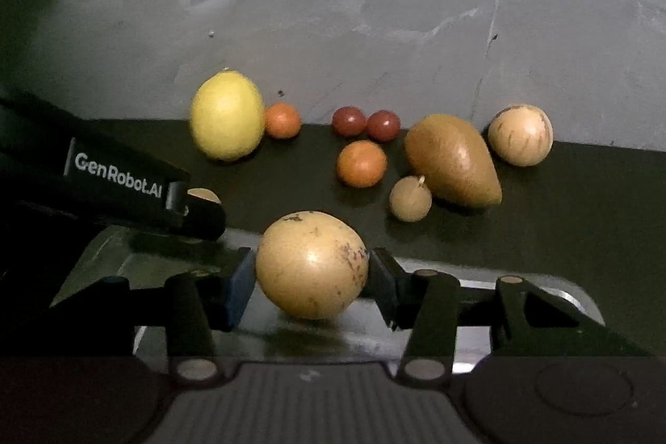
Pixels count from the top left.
> If the big yellow fruit at (227, 107) were mistakenly moved to exactly where the brown pear is, would it shift to the right or left?
Right.
> In a left-to-right mirrored copy of this picture, which half holds the big yellow fruit at (227, 107): right or left?
Right.
> Imagine looking back at the camera from the far side of the scene. Would the brown pear be on your left or right compared to the tan round fruit at (312, 261)?
Left.
> If a depth cutoff kept only the closer of the tan round fruit at (312, 261) and the brown pear, would the tan round fruit at (312, 261) be cut out?
No.
